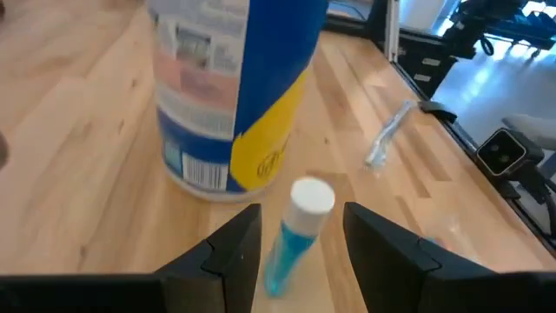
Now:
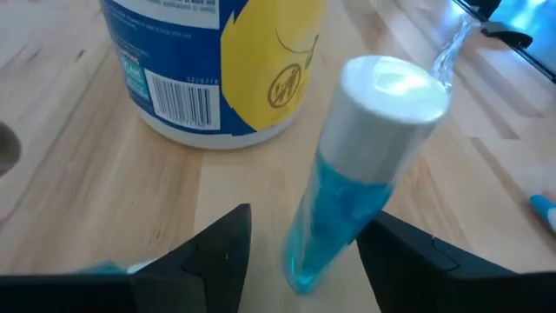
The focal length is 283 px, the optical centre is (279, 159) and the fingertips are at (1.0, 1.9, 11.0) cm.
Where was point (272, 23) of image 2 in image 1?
[262, 136]
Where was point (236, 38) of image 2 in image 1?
[241, 145]
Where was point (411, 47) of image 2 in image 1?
[364, 121]
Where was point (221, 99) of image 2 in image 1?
[228, 174]
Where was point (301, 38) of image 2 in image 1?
[280, 138]
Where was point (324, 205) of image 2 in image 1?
[284, 246]
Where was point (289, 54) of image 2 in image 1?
[271, 147]
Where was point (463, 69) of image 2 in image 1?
[400, 141]
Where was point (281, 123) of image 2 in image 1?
[263, 186]
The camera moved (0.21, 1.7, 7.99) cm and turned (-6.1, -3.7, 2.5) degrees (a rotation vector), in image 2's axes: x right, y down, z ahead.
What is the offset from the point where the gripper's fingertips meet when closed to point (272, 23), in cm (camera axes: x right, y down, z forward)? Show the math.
Match in image 1: (262, 136)
Lens distortion: small
Without the rotation = (262, 136) rotated by (6.1, 3.7, -2.5) degrees = (279, 106)
Disparity in y = 106 - 23 = 83 px
Pixels from centre = 106 - 159 = -53 px
Depth = (focal length * move down - pixels from centre * move ahead) / disparity = (283 * 1.7 - (-53) * 7.99) / 83 = (481.1 - (-423.47)) / 83 = 904.57 / 83 = 10.9 cm
Right of the camera = (x - centre x) * depth / focal length = (272 - 279) * 10.9 / 283 = -0.3 cm
Down from the camera = (y - centre y) * depth / focal length = (23 - 159) * 10.9 / 283 = -5.2 cm
From the fingertips = (right, down, depth) - fingertips = (-0.3, -5.2, 10.9) - (1.0, 1.9, 11.0) = (-1.3, -7.1, -0.1) cm
If I closed now, would that point be between the fingertips? no
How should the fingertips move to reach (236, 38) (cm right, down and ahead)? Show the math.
Match in image 1: (241, 145)
Lens distortion: small
Without the rotation = (241, 145) rotated by (6.1, 3.7, -2.5) degrees = (258, 116)
Disparity in y = 116 - 38 = 78 px
Pixels from centre = 116 - 159 = -43 px
Depth = (focal length * move down - pixels from centre * move ahead) / disparity = (283 * 1.7 - (-43) * 7.99) / 78 = (481.1 - (-343.57)) / 78 = 824.67 / 78 = 10.6 cm
Right of the camera = (x - centre x) * depth / focal length = (236 - 279) * 10.6 / 283 = -1.6 cm
Down from the camera = (y - centre y) * depth / focal length = (38 - 159) * 10.6 / 283 = -4.5 cm
From the fingertips = (right, down, depth) - fingertips = (-1.6, -4.5, 10.6) - (1.0, 1.9, 11.0) = (-2.6, -6.4, -0.4) cm
If I closed now, would that point be between the fingertips? no
